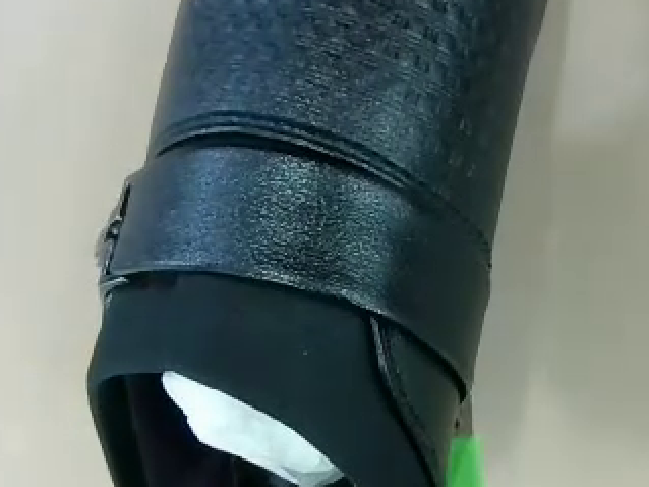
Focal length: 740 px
what depth is the surface at (468, 145) at
I need it in centimetres.
Answer: 12.2 centimetres
what depth is the surface at (426, 133) at
I need it in centimetres.
Answer: 11.6 centimetres
what depth is the surface at (149, 308) at
I need it in centimetres.
Answer: 11.3 centimetres
what depth is the surface at (161, 300) at
I need it in centimetres.
Answer: 11.2 centimetres
what depth is the surface at (497, 380) at
I need it in centimetres.
Answer: 23.6 centimetres
what depth is the surface at (464, 19) at
I need it in centimetres.
Answer: 12.0 centimetres
Let me know the depth of the surface at (542, 243). I need it in centimetres.
Answer: 21.7 centimetres
